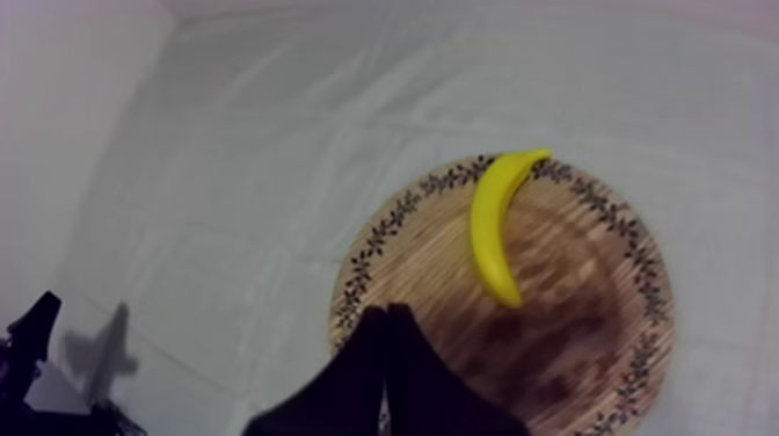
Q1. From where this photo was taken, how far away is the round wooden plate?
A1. Approximately 34.0 cm

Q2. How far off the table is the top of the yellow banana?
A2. Approximately 4.2 cm

